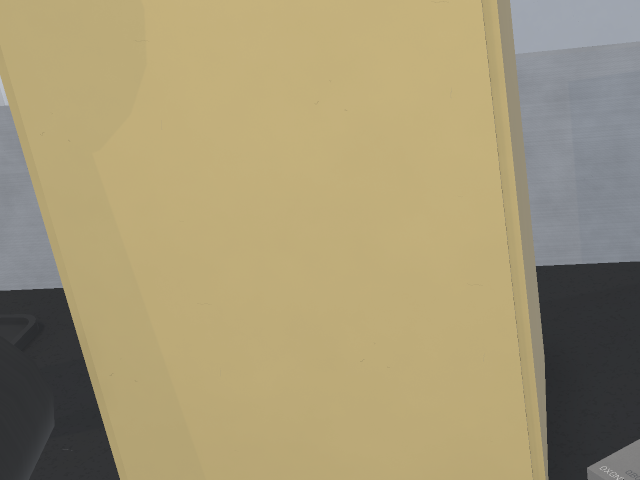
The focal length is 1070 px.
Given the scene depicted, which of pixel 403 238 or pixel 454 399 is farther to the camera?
pixel 454 399

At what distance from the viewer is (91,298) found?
0.63 meters

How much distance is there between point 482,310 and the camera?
1.944 feet

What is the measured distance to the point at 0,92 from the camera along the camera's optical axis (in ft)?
6.81

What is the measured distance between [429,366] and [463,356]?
2.1cm

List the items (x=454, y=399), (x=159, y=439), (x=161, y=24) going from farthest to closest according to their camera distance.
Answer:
(x=159, y=439)
(x=454, y=399)
(x=161, y=24)

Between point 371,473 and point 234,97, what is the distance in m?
0.25

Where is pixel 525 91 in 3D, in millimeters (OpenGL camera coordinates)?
(233, 169, -1216)

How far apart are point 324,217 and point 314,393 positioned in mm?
115

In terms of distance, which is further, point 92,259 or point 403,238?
point 92,259

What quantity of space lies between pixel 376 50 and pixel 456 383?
0.20 meters

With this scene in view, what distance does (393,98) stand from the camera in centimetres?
54.9

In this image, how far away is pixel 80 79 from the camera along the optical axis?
57.5 centimetres

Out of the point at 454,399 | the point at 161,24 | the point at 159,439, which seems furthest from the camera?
the point at 159,439

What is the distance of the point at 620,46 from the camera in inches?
46.34

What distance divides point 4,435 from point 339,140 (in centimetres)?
23.9

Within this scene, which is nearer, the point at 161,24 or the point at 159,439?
the point at 161,24

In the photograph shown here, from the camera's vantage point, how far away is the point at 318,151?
0.57m

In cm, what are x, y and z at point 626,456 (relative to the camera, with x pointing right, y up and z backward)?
(16.4, -11.6, -57.1)

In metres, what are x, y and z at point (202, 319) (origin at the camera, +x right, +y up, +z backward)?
(-0.069, -0.047, -0.627)

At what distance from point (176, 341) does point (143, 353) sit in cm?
2.4

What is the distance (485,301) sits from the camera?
0.59m

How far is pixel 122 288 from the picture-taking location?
2.057ft
